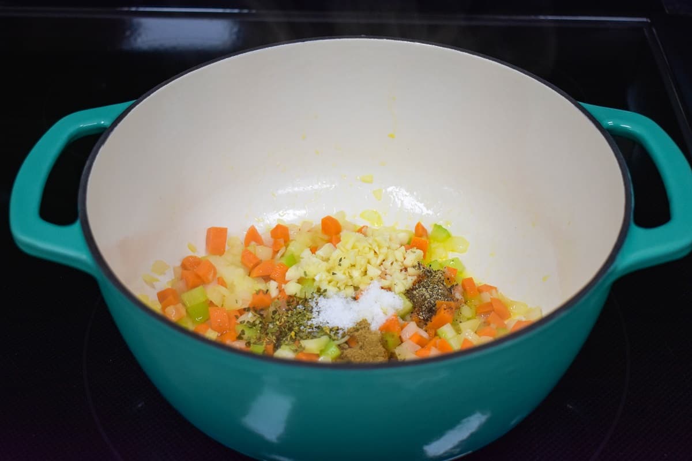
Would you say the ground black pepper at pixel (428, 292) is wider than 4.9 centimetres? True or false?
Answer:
false
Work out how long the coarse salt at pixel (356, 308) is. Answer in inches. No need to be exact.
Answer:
close to 2 inches
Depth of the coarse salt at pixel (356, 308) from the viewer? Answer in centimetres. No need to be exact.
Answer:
It's about 57 centimetres away.
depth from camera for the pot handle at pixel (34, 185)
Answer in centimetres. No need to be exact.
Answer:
49 centimetres from the camera.
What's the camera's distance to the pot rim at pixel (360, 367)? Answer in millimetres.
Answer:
Close to 419 millimetres.
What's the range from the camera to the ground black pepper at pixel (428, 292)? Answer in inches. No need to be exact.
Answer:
23 inches.
